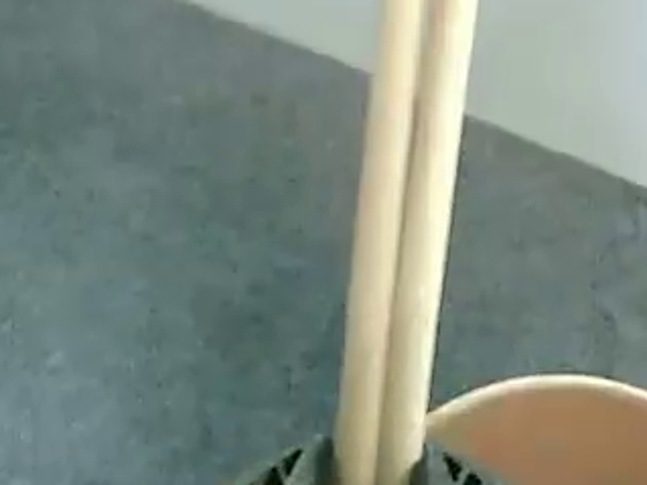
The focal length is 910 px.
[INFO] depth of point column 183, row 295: 40.3 centimetres
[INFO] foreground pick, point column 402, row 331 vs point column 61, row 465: Point column 402, row 331
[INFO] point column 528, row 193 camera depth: 42.2 centimetres
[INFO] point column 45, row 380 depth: 38.3 centimetres
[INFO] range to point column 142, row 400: 37.1 centimetres
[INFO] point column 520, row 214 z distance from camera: 41.4 centimetres
